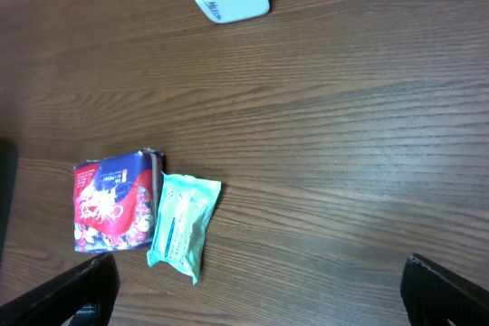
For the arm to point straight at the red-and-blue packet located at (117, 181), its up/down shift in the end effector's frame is 0.109 meters down.
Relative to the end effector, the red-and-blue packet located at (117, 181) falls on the left.
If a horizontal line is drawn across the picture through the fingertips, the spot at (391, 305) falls below it.
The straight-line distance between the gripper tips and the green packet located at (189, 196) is 0.287 meters.
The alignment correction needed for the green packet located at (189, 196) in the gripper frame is 0.087 meters left and 0.121 meters down.
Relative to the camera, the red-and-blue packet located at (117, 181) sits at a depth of 0.377 meters.
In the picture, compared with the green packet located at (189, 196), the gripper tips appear lower.
